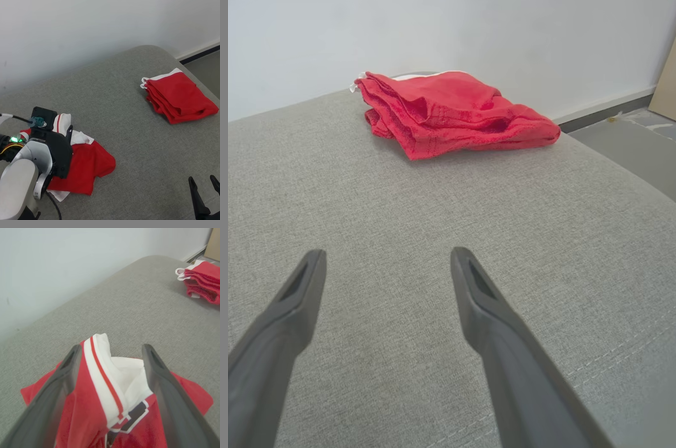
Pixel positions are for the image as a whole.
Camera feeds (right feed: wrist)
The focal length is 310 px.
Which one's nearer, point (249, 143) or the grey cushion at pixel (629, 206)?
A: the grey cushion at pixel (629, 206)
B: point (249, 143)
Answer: A
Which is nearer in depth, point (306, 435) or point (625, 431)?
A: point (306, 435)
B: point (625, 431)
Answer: A
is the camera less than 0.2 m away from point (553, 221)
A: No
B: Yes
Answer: A
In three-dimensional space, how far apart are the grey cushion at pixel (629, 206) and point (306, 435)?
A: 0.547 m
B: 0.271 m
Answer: B
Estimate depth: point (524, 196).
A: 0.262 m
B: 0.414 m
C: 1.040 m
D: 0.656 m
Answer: A
